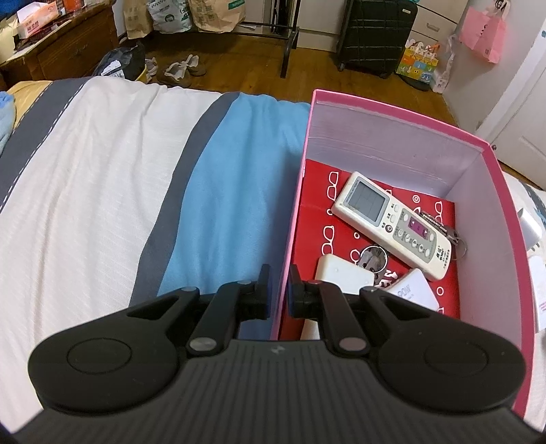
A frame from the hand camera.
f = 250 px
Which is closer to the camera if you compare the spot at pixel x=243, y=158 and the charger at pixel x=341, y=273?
The charger at pixel x=341, y=273
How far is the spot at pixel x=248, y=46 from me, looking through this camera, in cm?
Approx. 125.2 cm
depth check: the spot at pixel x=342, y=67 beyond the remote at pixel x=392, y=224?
Yes
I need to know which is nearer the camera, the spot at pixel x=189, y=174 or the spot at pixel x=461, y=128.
The spot at pixel x=189, y=174
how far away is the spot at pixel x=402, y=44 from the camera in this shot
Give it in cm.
Approx. 103.3 cm
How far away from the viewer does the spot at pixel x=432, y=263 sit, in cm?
Approx. 20.8 cm
